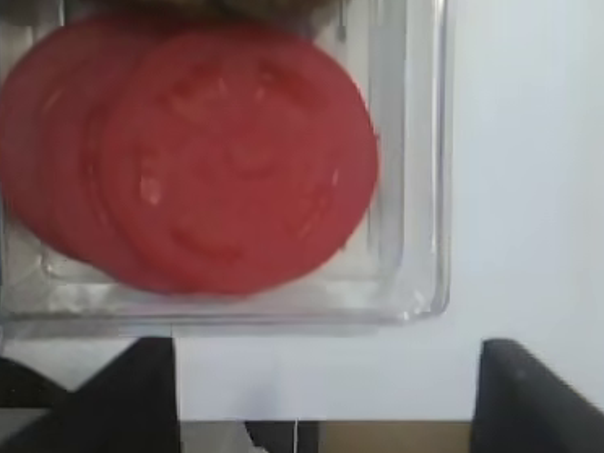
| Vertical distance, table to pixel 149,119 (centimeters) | 3.4 |
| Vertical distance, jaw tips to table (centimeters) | 14.1 |
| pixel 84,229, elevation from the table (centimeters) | 3.6 |
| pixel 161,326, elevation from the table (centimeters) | 0.0 |
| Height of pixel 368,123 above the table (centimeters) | 1.7 |
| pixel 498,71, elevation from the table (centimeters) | 0.0 |
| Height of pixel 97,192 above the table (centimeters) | 3.6 |
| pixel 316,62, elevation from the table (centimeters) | 2.0 |
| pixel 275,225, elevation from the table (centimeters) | 2.5 |
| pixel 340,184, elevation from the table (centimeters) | 2.0 |
